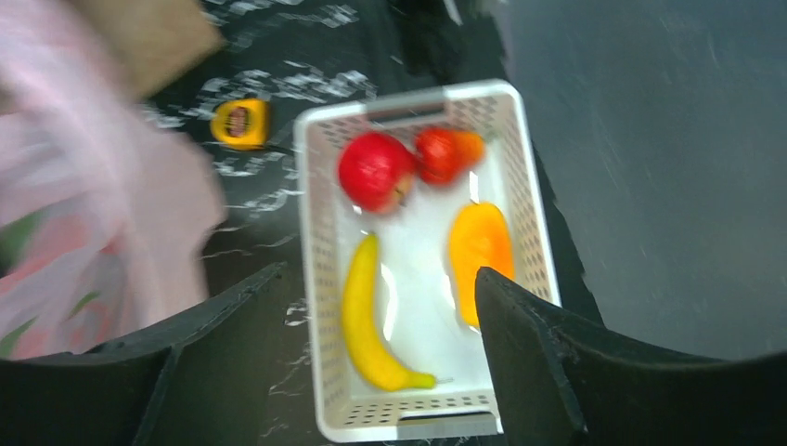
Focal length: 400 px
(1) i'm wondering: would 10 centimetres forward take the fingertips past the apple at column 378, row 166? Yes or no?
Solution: no
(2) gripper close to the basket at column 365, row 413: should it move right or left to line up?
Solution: left
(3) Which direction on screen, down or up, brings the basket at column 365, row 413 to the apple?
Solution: up
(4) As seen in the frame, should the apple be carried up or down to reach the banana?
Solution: down
